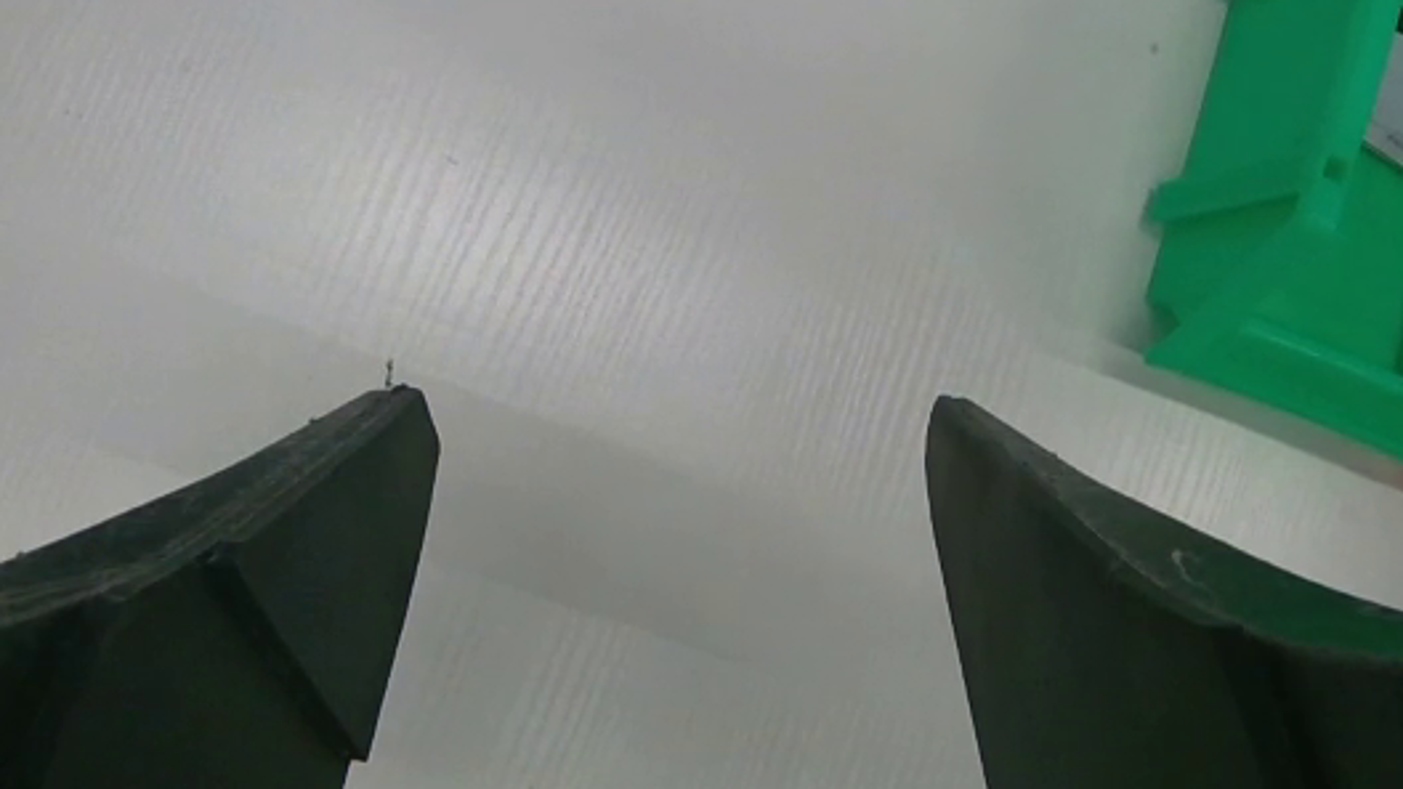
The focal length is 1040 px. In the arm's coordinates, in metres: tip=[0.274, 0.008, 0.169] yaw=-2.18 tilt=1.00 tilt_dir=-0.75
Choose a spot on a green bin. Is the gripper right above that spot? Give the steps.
Green bin: at (1361, 296)
Going straight down, the gripper lands at: (583, 399)
Offset right in the image: about 0.269 m
Offset up in the image: about 0.037 m
Image right, in the arm's axes = (cos(yaw), sin(yaw)) = (cos(-2.18), sin(-2.18)) = (-0.572, -0.820)
Image up, in the arm's axes = (-sin(yaw), cos(yaw)) = (0.820, -0.572)
Move = offset right * image right + offset up * image up = 0.269 * (-0.572, -0.820) + 0.037 * (0.820, -0.572) = (-0.124, -0.242) m
Goal = tip + move = (0.274, 0.008) + (-0.124, -0.242) = (0.150, -0.234) m
Distance to move = sqrt((-0.124)^2 + (-0.242)^2) = 0.272 m
Lined up (within 0.02 m)? 0.272 >= 0.02, so no
